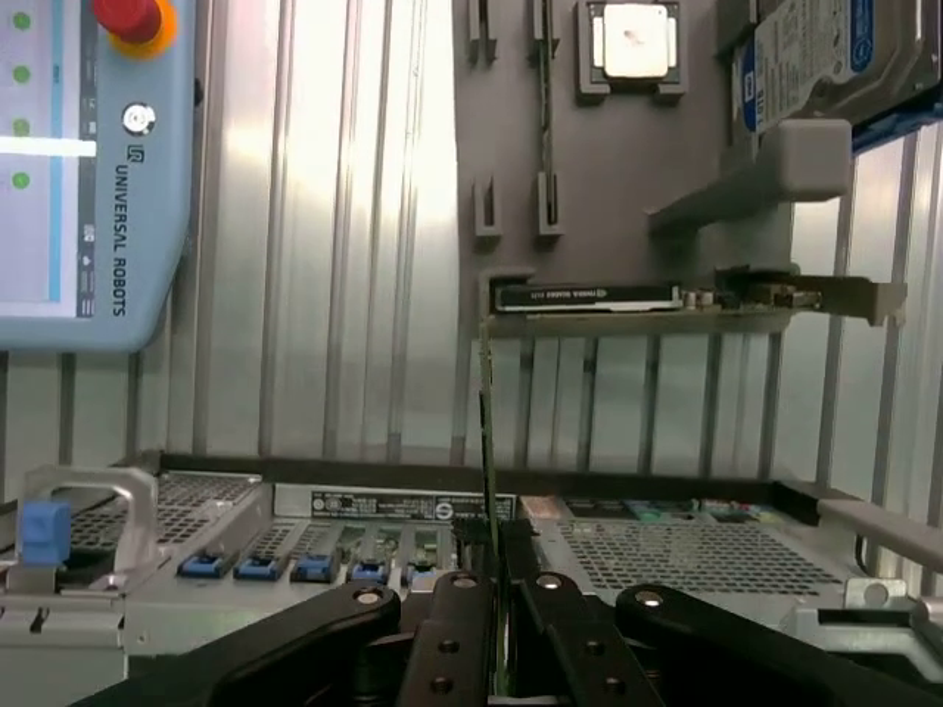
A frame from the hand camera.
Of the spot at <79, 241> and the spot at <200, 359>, the spot at <200, 359> is lower.
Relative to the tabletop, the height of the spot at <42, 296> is 3.4 cm.
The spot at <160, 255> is 4.3 cm above the tabletop.
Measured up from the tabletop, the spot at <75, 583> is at 15.7 cm.
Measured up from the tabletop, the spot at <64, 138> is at 3.6 cm.
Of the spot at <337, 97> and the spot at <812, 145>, the spot at <337, 97> is lower.
